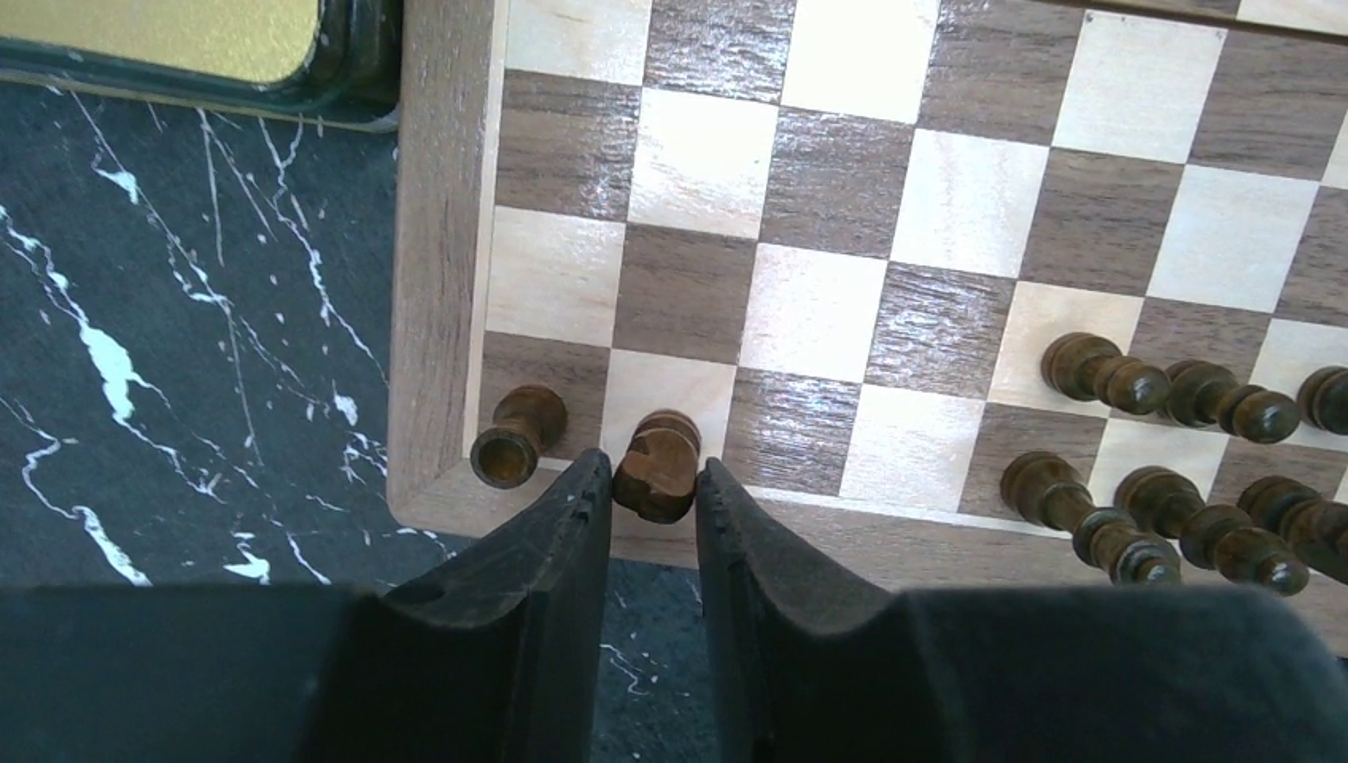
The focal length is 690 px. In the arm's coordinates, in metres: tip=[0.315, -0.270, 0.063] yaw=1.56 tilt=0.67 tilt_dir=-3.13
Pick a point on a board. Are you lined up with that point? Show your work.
Board: at (821, 197)
Where the gripper would land if it went straight down: (650, 470)
Error right in the image ≈ 0.038 m
Error up in the image ≈ 0.058 m
Image right, in the arm's axes = (cos(yaw), sin(yaw)) = (cos(1.56), sin(1.56)) = (0.011, 1.000)
Image up, in the arm's axes = (-sin(yaw), cos(yaw)) = (-1.000, 0.011)
Move = error right * image right + error up * image up = 0.038 * (0.011, 1.000) + 0.058 * (-1.000, 0.011) = (-0.058, 0.039) m
Goal = tip + move = (0.315, -0.270) + (-0.058, 0.039) = (0.257, -0.231) m
Distance to move = sqrt((-0.058)^2 + 0.039^2) = 0.070 m
Lined up (within 0.02 m)? 0.070 >= 0.02, so no
